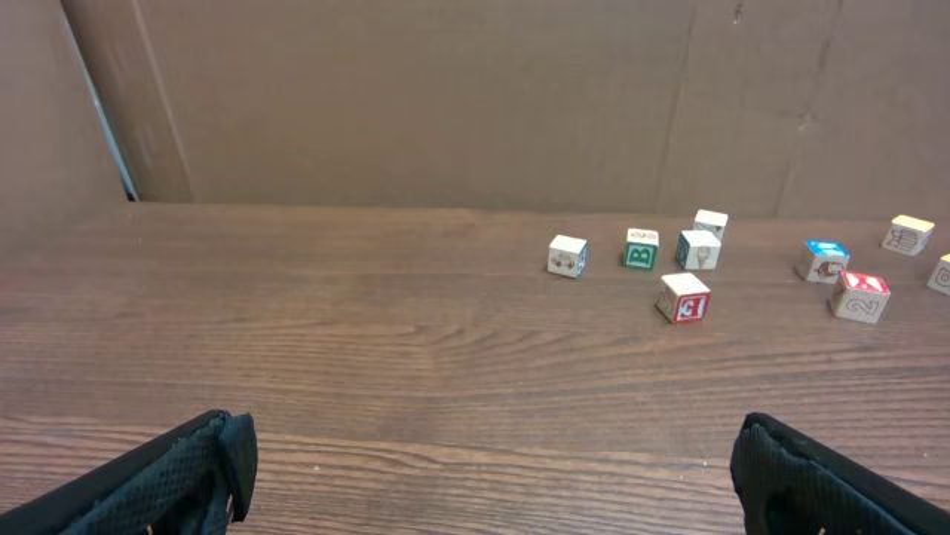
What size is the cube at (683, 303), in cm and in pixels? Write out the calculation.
Real size ≈ 4.2 cm
Opposite edges: (683, 274), (683, 323)
Size in pixels = 323 - 274 = 49 px
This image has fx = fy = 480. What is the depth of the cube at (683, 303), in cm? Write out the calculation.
Depth = focal length * real size / size in pixels = 480 * 4.2 / 49 = 41.1 cm
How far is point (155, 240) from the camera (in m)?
0.560
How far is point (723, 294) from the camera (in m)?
0.445
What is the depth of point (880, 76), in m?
0.514
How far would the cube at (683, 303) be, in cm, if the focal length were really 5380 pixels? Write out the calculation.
Depth = focal length * real size / size in pixels = 5380 * 4.2 / 49 = 461.1 cm
